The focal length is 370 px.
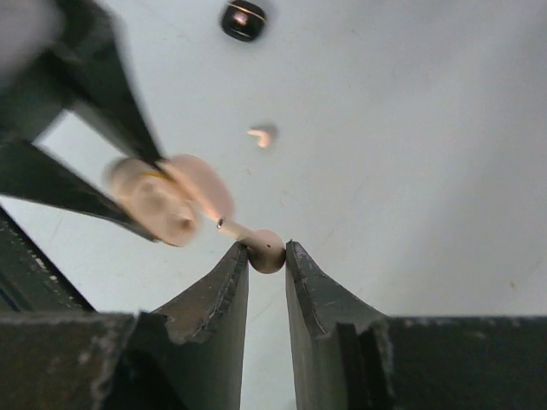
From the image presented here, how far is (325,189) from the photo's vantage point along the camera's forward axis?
1.425ft

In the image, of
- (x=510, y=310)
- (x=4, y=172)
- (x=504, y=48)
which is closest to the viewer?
(x=4, y=172)

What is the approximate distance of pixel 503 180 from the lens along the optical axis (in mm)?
424

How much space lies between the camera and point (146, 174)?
0.163 metres

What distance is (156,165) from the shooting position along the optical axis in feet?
0.589

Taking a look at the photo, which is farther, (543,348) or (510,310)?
(510,310)

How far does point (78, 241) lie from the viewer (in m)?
0.444

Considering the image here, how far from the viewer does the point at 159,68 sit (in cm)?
46.0

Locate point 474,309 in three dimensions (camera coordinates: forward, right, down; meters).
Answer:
(0.412, 0.222, 0.116)

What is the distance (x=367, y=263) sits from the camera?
0.424m

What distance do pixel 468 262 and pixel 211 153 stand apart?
32.0 cm

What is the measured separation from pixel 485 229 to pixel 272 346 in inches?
10.78

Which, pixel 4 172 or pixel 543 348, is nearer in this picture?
pixel 543 348

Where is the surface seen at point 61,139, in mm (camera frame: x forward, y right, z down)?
(458, -264, -81)

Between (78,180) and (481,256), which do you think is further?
(481,256)

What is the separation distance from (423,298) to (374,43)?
0.304 metres

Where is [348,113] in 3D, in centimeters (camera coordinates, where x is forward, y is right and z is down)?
(44.2, 8.8, -10.9)

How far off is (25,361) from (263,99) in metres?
0.440

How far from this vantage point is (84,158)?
1.489 feet

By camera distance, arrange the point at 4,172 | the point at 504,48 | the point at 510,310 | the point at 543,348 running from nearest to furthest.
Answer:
1. the point at 543,348
2. the point at 4,172
3. the point at 510,310
4. the point at 504,48

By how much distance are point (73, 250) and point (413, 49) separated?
1.552ft

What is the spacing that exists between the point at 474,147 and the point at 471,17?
0.159 metres

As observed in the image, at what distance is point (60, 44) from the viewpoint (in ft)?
0.382
